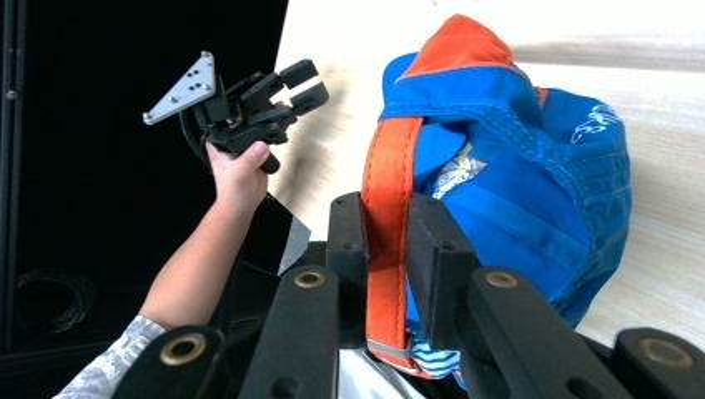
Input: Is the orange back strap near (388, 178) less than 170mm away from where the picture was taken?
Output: yep
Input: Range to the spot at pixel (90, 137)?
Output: 1030mm
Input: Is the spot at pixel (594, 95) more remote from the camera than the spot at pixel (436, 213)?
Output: yep
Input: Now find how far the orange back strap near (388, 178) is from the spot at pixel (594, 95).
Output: 169mm
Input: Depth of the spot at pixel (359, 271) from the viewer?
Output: 77mm
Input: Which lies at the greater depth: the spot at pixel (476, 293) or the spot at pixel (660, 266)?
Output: the spot at pixel (660, 266)
